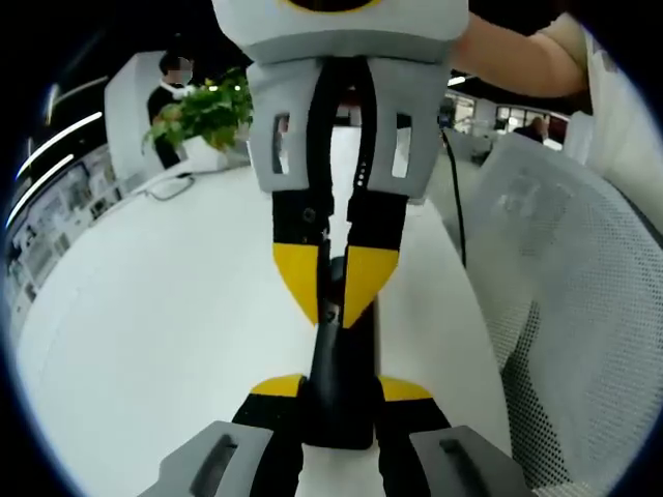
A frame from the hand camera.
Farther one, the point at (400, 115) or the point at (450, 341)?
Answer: point at (450, 341)
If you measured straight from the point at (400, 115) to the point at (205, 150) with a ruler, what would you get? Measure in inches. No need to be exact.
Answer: 26
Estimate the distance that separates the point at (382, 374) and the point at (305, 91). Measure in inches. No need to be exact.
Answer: 6
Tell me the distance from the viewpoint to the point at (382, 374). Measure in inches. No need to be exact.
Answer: 5
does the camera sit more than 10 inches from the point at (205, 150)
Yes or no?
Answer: yes
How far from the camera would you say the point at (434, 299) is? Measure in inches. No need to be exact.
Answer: 7
